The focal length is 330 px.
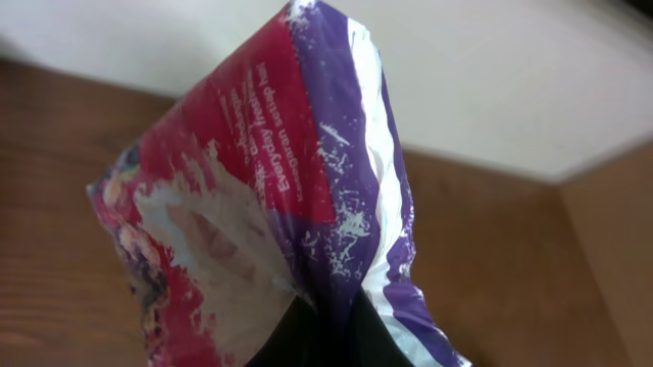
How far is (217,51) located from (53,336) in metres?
0.380

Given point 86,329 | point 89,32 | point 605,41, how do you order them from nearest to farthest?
1. point 86,329
2. point 89,32
3. point 605,41

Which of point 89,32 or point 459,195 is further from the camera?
point 459,195

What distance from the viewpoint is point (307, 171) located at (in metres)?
0.084

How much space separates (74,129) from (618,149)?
3.730ft

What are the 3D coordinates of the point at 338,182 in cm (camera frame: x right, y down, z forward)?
(0.2, 0.0, 8.1)

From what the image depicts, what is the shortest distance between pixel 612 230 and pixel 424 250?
594mm

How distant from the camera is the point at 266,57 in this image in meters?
0.091

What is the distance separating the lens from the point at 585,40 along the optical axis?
0.495m

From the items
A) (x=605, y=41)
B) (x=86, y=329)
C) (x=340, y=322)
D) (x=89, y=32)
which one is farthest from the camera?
(x=605, y=41)

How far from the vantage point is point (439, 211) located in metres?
0.713

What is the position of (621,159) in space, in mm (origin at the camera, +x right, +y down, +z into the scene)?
(759, -64, 847)

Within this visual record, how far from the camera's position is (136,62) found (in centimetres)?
44.5

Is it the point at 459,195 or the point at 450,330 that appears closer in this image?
the point at 450,330

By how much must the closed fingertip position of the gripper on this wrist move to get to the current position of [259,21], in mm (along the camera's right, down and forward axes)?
(-83, -233, 309)

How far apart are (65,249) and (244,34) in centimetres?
33.8

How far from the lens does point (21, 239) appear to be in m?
0.374

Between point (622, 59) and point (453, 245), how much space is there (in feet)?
1.405

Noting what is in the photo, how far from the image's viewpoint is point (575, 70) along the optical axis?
550 mm

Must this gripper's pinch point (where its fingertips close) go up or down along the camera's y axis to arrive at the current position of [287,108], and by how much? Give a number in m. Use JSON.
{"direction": "up", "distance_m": 0.054}

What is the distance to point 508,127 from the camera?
687 mm

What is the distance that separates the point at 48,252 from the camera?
0.379 m

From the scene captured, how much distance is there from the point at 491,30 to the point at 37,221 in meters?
0.631

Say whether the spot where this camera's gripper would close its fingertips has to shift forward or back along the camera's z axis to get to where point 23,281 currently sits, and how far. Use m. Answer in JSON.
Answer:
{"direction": "forward", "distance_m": 0.263}

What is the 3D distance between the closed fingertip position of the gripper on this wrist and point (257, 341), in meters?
0.030

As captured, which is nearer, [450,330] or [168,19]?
[168,19]

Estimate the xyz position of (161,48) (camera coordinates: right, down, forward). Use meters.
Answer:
(-0.216, -0.177, 0.427)
